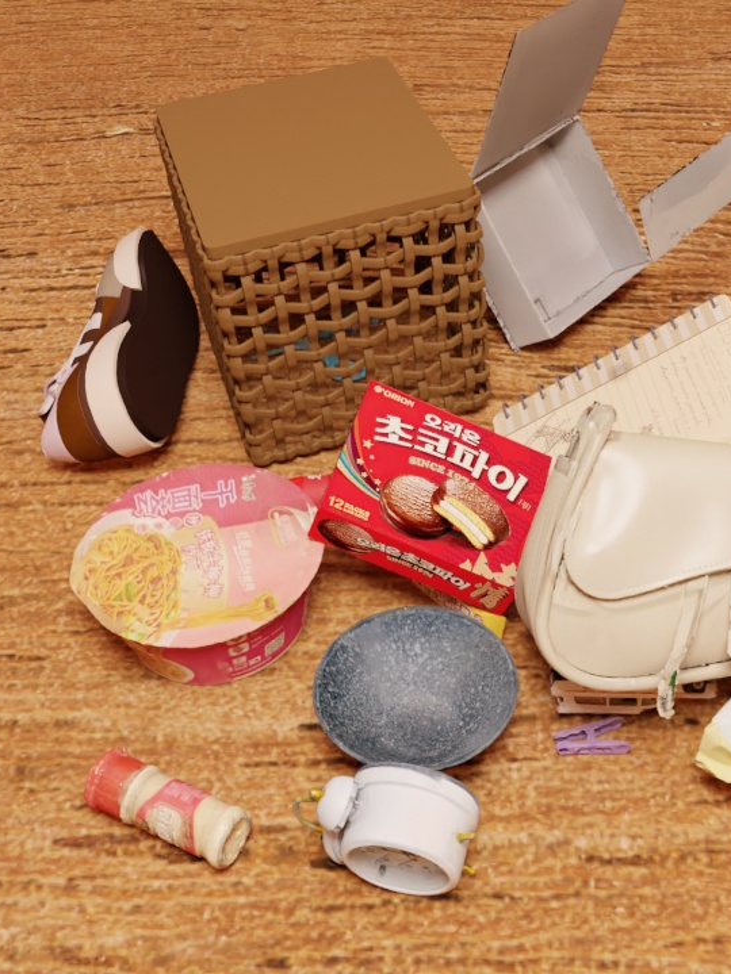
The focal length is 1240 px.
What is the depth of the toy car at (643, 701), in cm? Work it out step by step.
Edge pixels: (550, 689), (715, 698)
Physical size across the view ≈ 11.4 cm
Apparent size = sqrt((715 - 550)^2 + (698 - 689)^2) = 165 px
Depth = focal length * physical size / apparent size = 1240 * 11.4 / 165 = 85.7 cm
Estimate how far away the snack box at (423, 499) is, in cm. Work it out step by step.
Edge pixels: (339, 457), (527, 537)
Physical size across the view ≈ 15.2 cm
Apparent size = sqrt((527 - 339)^2 + (537 - 457)^2) = 204 px
Depth = focal length * physical size / apparent size = 1240 * 15.2 / 204 = 92.4 cm
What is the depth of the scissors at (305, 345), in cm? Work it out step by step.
Edge pixels: (266, 351), (384, 322)
Physical size across the view ≈ 11.4 cm
Apparent size = sqrt((384 - 266)^2 + (351 - 322)^2) = 122 px
Depth = focal length * physical size / apparent size = 1240 * 11.4 / 122 = 115.9 cm
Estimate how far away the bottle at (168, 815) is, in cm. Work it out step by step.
Edge pixels: (91, 771), (244, 846)
Physical size across the view ≈ 11.0 cm
Apparent size = sqrt((244 - 91)^2 + (846 - 771)^2) = 170 px
Depth = focal length * physical size / apparent size = 1240 * 11.0 / 170 = 80.2 cm
